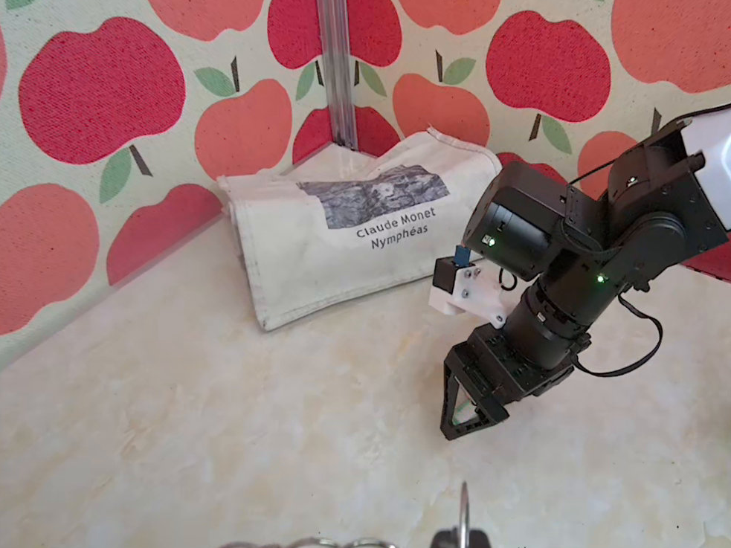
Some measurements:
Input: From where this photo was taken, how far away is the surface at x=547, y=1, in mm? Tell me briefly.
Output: In camera coordinates, the surface at x=547, y=1 has a depth of 629 millimetres.
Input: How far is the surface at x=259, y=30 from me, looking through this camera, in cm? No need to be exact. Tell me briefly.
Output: In camera coordinates, the surface at x=259, y=30 has a depth of 77 centimetres.
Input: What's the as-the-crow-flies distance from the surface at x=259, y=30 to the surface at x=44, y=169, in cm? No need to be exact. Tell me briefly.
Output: The surface at x=259, y=30 and the surface at x=44, y=169 are 33 centimetres apart.
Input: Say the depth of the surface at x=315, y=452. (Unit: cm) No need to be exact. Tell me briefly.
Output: The distance from the camera to the surface at x=315, y=452 is 49 centimetres.
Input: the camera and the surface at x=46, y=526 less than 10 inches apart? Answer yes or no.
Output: No
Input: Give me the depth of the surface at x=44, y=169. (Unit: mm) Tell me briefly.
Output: The surface at x=44, y=169 sits 611 millimetres from the camera.
